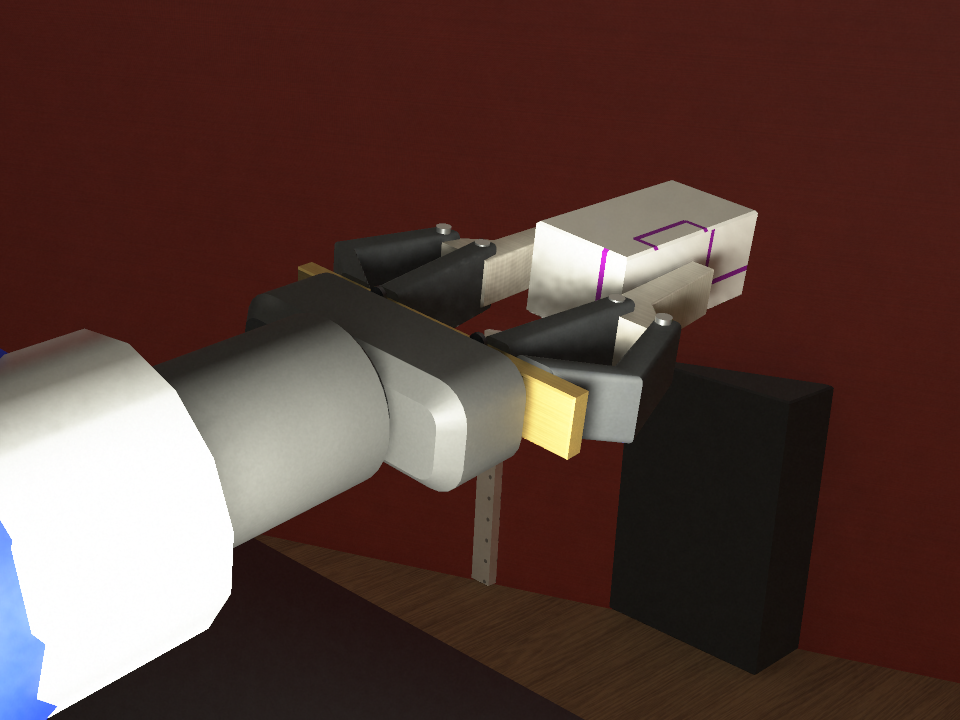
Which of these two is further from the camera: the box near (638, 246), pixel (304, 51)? pixel (304, 51)
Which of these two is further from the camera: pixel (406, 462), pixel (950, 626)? pixel (950, 626)
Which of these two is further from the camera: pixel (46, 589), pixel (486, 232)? pixel (486, 232)
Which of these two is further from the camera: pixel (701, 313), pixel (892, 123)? pixel (892, 123)
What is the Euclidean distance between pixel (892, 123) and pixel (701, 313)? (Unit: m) I get 2.2 metres.
